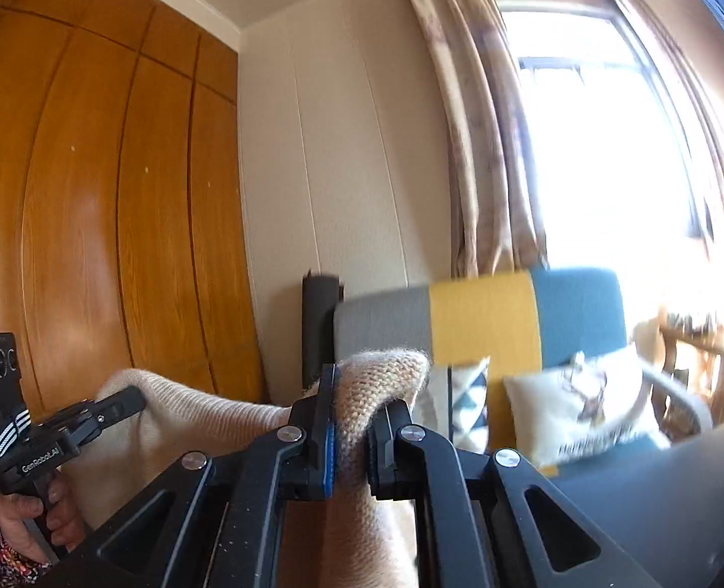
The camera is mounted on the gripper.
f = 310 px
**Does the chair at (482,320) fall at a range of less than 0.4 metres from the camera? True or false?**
False

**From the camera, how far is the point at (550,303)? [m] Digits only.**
0.905

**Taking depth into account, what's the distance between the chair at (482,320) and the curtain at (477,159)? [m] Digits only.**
0.612

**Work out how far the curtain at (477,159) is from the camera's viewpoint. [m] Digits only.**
1.055

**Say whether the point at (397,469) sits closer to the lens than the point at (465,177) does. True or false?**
True

